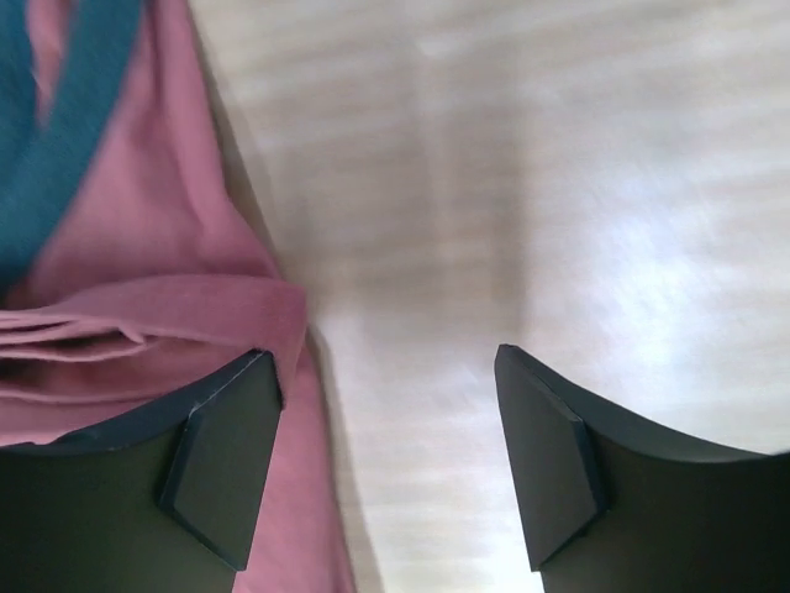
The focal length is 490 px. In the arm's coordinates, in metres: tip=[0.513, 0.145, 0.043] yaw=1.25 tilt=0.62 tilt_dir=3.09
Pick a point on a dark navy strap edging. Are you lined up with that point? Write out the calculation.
Dark navy strap edging: at (40, 190)
Spot straight below the gripper: (401, 329)
Offset right in the image ≈ -0.116 m
Offset up in the image ≈ 0.048 m
Image right, in the arm's axes = (cos(yaw), sin(yaw)) = (cos(1.25), sin(1.25)) = (0.315, 0.949)
Image up, in the arm's axes = (-sin(yaw), cos(yaw)) = (-0.949, 0.315)
Move = offset right × image right + offset up × image up = -0.116 × (0.315, 0.949) + 0.048 × (-0.949, 0.315) = (-0.082, -0.095) m
Target = tip + move = (0.513, 0.145) + (-0.082, -0.095) = (0.431, 0.050) m
Distance to move = √((-0.082)² + (-0.095)²) = 0.125 m
Lined up (within 0.02 m)? 0.125 ≥ 0.02, so no
